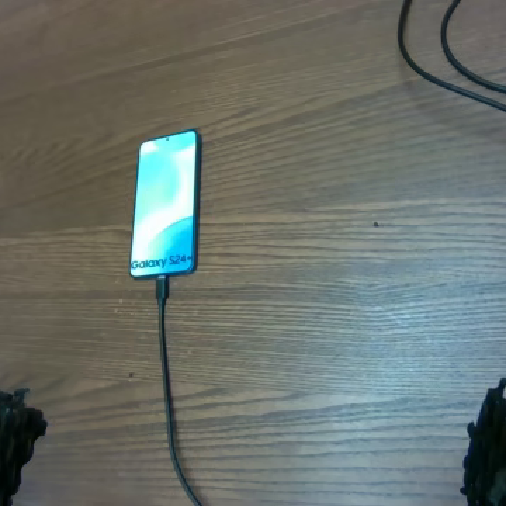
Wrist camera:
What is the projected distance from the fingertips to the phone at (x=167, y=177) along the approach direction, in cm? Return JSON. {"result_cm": 39.8}
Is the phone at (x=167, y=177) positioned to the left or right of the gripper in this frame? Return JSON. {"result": "left"}
